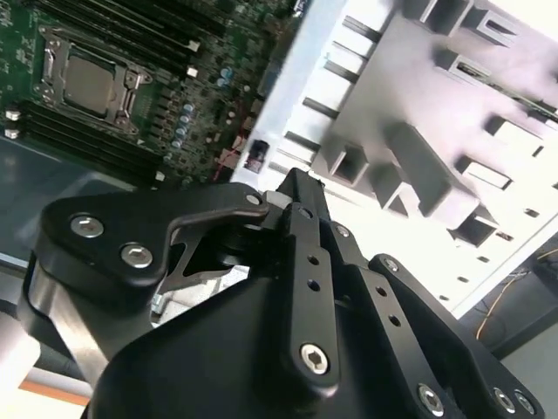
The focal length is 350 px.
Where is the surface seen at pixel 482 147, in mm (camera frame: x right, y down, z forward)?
(213, -61, 357)

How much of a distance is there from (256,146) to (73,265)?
0.136 m

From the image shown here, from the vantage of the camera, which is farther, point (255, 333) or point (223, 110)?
point (223, 110)

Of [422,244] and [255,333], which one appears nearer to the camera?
[255,333]

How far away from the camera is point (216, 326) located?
2.79 inches

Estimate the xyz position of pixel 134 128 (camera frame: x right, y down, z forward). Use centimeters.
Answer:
(-14.4, -7.9, 34.7)

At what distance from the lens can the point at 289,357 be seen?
62mm

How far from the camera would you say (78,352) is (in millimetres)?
70

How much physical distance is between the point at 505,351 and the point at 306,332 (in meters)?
2.164

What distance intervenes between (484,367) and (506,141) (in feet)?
1.077

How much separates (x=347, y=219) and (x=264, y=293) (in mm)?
344

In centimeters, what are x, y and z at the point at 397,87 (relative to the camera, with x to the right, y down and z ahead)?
(11.5, -11.4, 33.0)

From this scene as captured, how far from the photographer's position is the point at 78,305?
7.0cm

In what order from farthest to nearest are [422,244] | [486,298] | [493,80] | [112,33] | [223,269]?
[486,298] → [422,244] → [493,80] → [112,33] → [223,269]

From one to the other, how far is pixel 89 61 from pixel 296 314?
332 mm

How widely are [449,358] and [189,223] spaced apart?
81mm

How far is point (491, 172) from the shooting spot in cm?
36.2

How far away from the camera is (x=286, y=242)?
0.339 ft

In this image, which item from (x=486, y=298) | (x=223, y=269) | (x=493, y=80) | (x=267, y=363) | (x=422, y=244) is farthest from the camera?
(x=486, y=298)

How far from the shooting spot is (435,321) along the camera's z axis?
0.102 metres

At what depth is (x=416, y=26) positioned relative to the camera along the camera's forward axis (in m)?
0.302

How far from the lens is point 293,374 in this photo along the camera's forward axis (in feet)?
0.197

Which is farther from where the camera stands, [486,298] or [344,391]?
[486,298]
